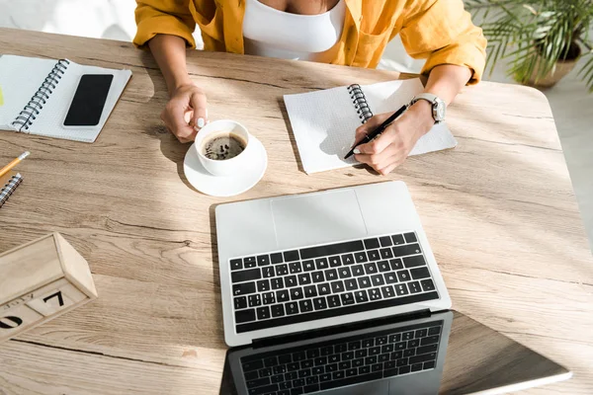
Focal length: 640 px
Is the white saucer's width bigger than 9cm? Answer yes or no. Answer: yes
Any idea how wide the black pen is (centimetres)? Round it. Just the number. Answer: 1
If you measured the black pen with a tape, what would you get along its longest side (centimetres)? Round it. Just the number. Answer: 13
Say how far the silver laptop seen at 324,261 is from the spiral notebook seen at 345,116. (in centimetres) Round it. Just the number. Answer: 28
